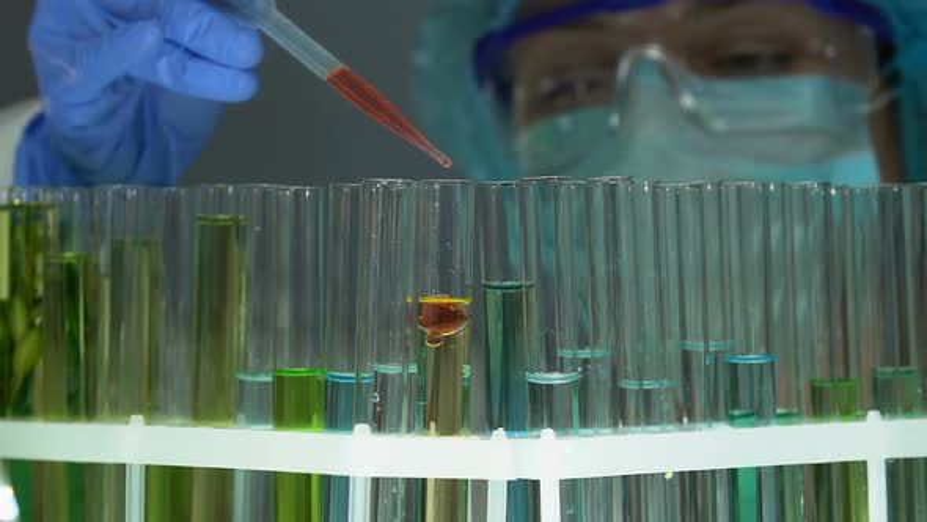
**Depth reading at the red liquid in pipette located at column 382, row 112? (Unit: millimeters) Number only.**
451

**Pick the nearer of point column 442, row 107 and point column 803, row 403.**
point column 803, row 403

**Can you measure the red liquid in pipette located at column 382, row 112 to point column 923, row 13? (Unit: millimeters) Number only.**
250

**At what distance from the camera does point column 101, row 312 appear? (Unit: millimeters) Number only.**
428

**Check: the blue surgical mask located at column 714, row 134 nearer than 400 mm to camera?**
No

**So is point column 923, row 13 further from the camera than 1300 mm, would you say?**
No

